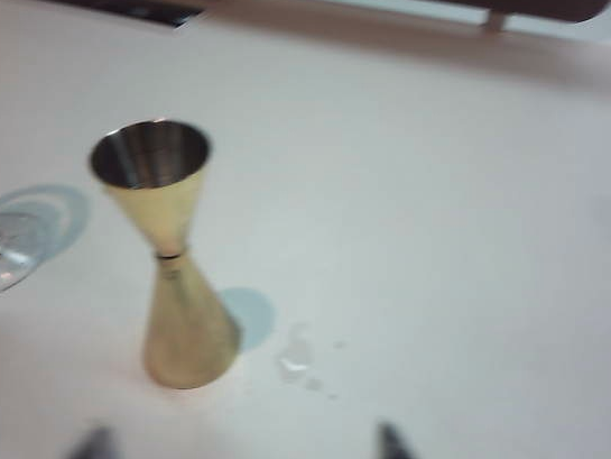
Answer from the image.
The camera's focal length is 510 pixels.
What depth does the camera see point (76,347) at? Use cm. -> approx. 26.8 cm
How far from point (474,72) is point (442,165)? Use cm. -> approx. 15.4 cm
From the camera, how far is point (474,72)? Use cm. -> approx. 48.4 cm
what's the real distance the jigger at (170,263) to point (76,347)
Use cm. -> approx. 9.5 cm
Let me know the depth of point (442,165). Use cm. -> approx. 38.2 cm
